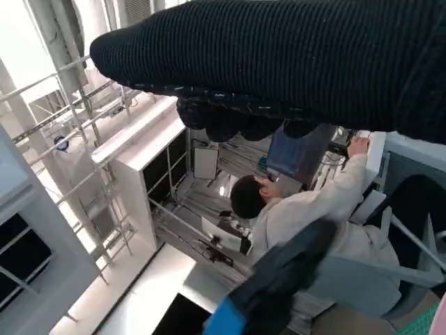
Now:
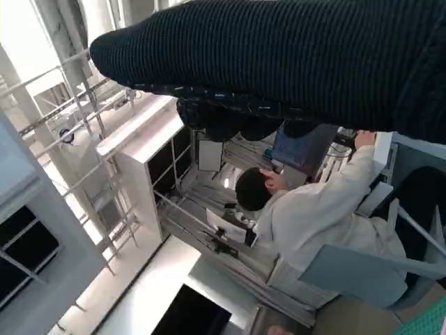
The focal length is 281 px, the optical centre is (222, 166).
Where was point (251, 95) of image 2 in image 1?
on the gripper
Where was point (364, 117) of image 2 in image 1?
on the gripper
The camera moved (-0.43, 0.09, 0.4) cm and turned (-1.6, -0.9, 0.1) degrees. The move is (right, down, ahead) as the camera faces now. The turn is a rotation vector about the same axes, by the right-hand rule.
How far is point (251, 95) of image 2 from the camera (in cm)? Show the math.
Same point in image 1: it moves with the camera, so can't triangulate
Estimated depth ≈ 7.1 cm
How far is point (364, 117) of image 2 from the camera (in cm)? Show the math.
Same point in image 1: it moves with the camera, so can't triangulate
Estimated depth ≈ 6.3 cm
